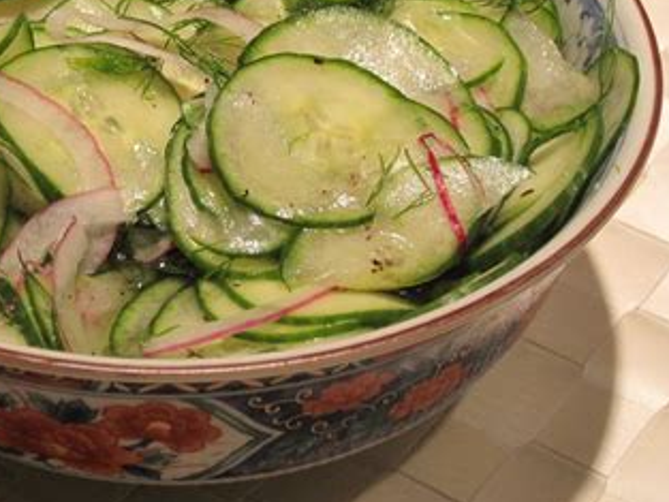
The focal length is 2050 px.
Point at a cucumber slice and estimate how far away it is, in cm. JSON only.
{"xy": [313, 137], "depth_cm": 39.2}
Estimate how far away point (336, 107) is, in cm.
39.2
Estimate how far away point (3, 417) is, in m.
0.371
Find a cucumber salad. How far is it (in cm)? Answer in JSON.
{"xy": [178, 124], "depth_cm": 40.2}
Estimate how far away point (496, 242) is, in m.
0.381
